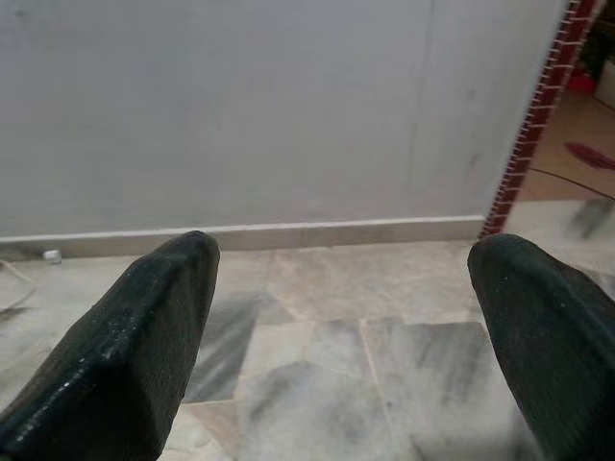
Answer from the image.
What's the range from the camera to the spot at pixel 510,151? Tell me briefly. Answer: Roughly 1.057 m.
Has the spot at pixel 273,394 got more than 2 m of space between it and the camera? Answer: No
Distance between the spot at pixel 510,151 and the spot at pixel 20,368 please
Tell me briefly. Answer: About 1.313 m.
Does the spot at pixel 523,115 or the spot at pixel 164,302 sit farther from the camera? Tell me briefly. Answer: The more distant is the spot at pixel 523,115.
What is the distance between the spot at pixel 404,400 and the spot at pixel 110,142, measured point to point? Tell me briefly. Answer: 0.908 m or so.
